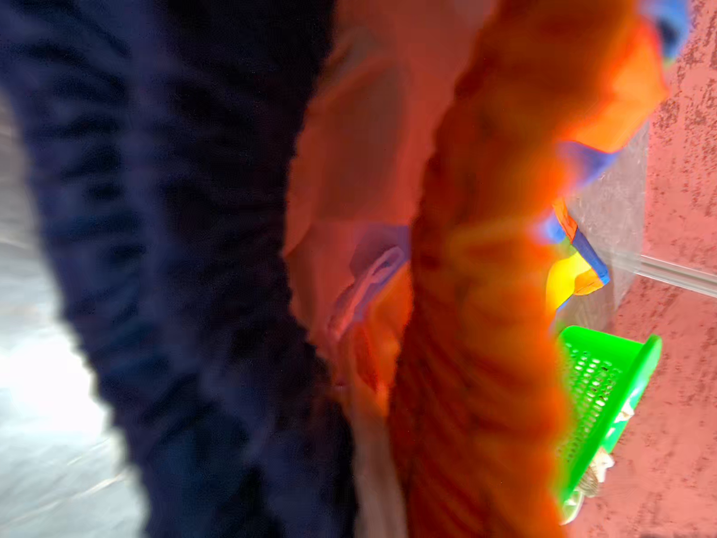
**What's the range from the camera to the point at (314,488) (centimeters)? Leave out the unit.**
7

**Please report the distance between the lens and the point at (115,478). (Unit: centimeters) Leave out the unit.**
12

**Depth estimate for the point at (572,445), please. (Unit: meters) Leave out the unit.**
0.39

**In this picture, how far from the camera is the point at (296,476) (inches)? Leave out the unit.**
4

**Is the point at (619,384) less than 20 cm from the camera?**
no

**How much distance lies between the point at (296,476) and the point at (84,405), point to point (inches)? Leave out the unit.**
3

